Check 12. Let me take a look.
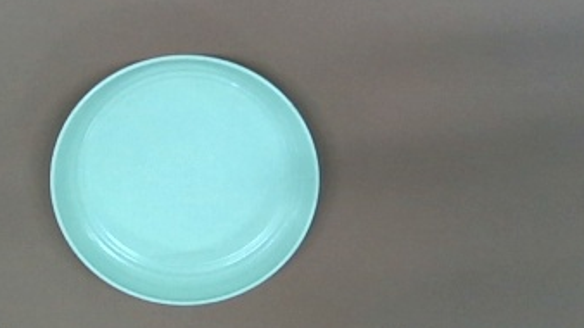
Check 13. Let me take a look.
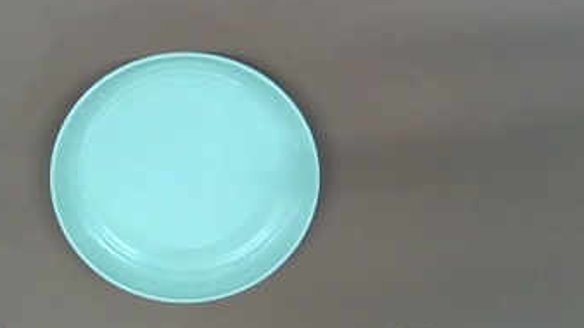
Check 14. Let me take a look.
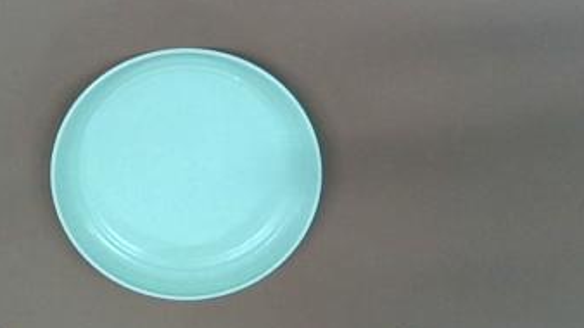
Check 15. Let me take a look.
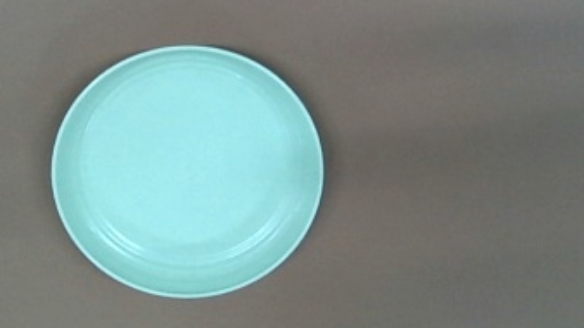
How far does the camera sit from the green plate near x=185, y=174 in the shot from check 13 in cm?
51.3
